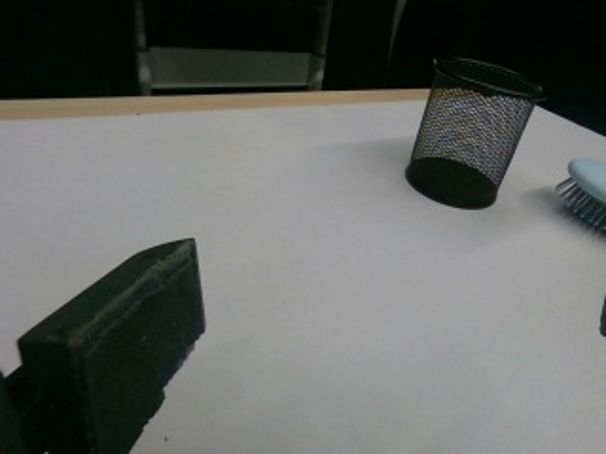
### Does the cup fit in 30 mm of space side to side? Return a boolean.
False

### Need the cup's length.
Roughly 123 mm.

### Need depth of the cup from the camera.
Roughly 288 mm.

